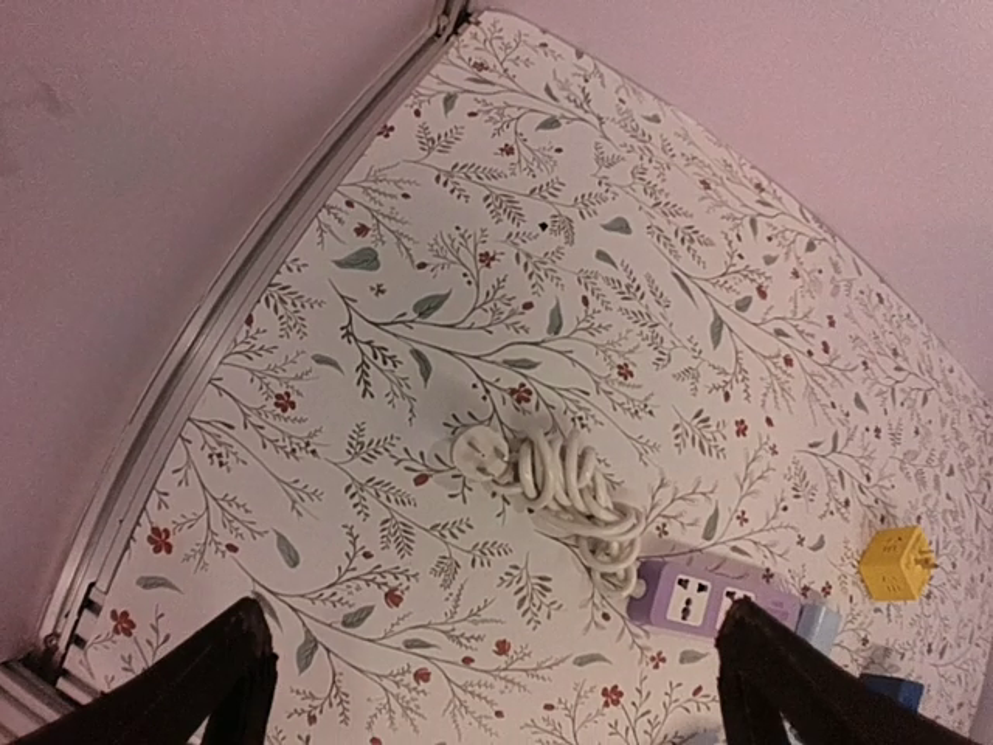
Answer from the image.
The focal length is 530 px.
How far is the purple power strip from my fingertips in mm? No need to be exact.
Roughly 307 millimeters.
